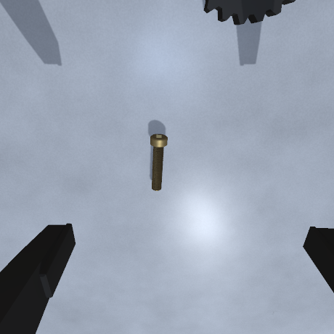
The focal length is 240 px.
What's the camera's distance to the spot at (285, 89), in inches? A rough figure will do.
5 in.

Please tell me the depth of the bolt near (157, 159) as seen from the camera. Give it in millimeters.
133 mm.

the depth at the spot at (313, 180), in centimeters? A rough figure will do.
15 cm.

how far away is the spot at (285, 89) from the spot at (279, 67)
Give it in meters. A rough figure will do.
0.01 m.

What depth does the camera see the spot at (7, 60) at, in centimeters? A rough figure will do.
12 cm.

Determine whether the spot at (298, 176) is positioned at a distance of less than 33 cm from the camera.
Yep.

